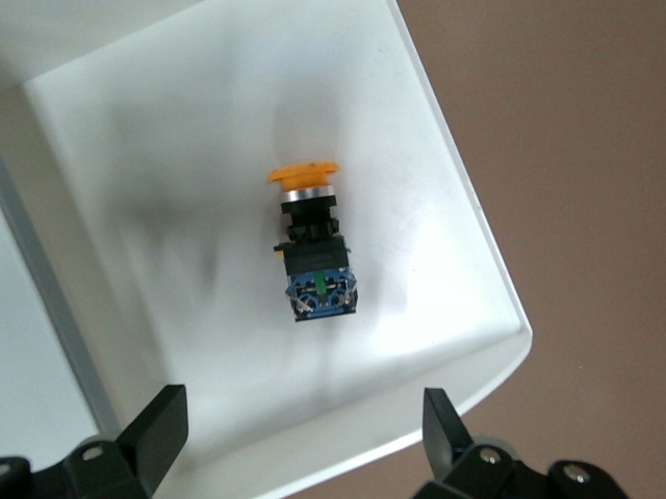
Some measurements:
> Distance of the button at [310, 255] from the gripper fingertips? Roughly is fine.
Distance is 8 cm.
